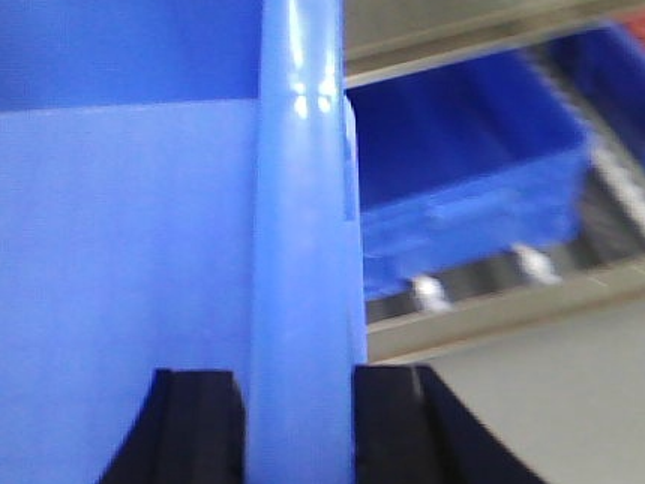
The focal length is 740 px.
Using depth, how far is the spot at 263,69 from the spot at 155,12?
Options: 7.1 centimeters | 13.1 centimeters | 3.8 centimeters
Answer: 13.1 centimeters
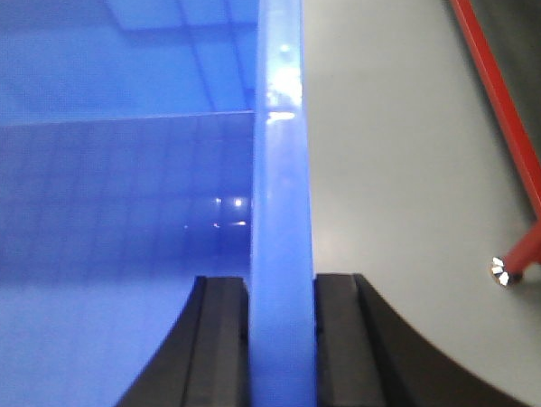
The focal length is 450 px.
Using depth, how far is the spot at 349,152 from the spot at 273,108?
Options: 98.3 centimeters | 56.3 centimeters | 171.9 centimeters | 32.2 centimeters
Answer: 98.3 centimeters
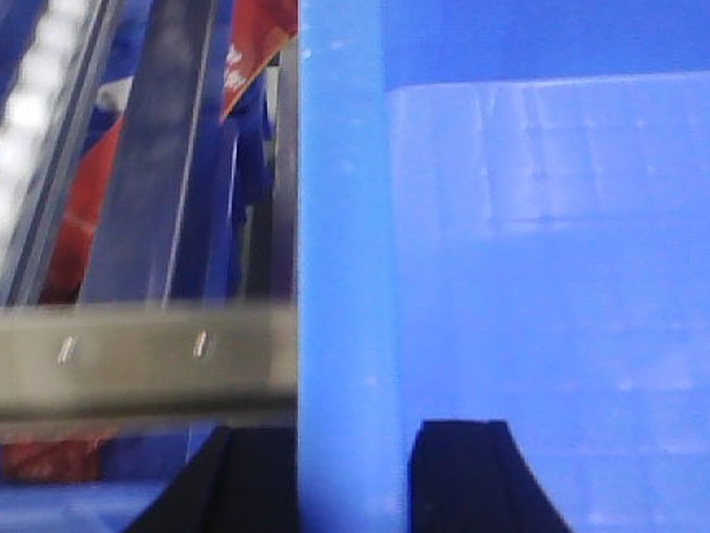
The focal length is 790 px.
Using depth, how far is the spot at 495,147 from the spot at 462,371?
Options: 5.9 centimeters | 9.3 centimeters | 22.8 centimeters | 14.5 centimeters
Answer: 9.3 centimeters
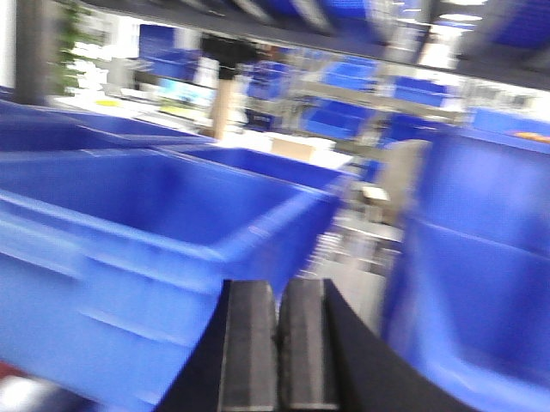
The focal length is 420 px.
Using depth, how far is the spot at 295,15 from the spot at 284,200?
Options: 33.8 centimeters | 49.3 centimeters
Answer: 49.3 centimeters
